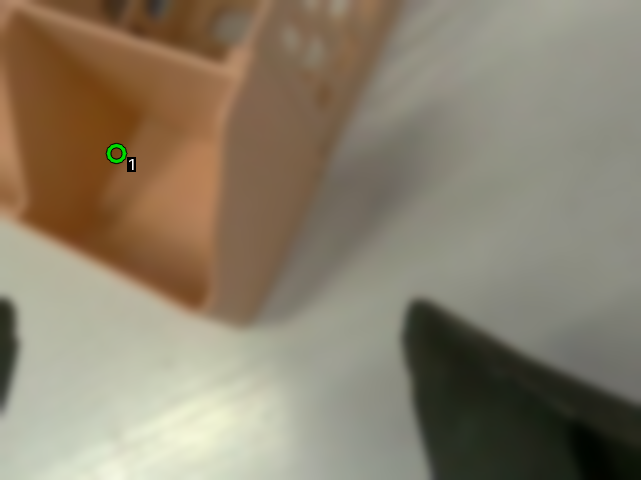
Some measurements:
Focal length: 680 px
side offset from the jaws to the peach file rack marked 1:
4.1 centimeters to the left
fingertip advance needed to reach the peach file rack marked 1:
11.3 centimeters
